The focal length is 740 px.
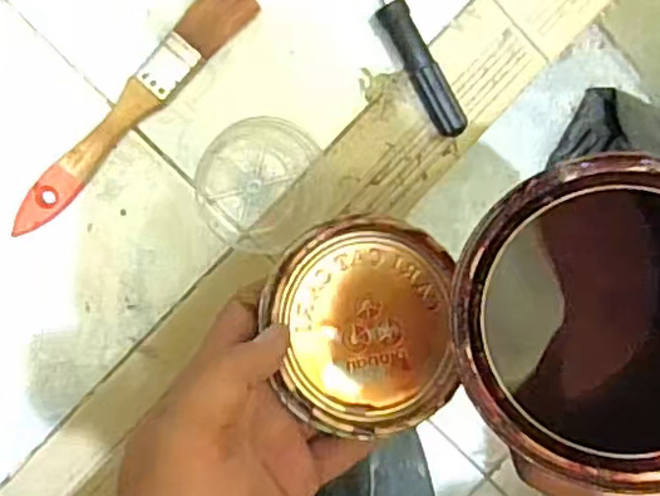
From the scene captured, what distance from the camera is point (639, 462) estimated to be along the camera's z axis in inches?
9.58

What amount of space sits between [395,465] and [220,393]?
295 mm

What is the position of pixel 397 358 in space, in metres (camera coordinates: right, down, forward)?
(0.031, 0.053, 0.351)

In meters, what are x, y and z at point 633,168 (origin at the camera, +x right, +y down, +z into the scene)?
(0.099, -0.026, 0.247)

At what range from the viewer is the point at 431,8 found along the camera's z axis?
1.417ft

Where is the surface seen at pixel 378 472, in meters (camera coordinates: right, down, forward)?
(0.034, 0.164, 0.539)

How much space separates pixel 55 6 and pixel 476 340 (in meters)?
0.29

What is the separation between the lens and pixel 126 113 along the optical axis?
0.40 metres

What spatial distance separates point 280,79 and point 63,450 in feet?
0.80

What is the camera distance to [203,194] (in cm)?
41.6

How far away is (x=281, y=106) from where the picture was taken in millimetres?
421

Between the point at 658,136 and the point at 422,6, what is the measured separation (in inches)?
12.83

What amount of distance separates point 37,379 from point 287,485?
0.534 feet

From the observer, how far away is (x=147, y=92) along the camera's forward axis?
39.6 centimetres

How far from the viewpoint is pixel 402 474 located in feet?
1.81

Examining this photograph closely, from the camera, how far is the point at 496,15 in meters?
0.44

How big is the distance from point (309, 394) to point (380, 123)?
0.565ft

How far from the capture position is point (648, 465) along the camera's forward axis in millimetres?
243
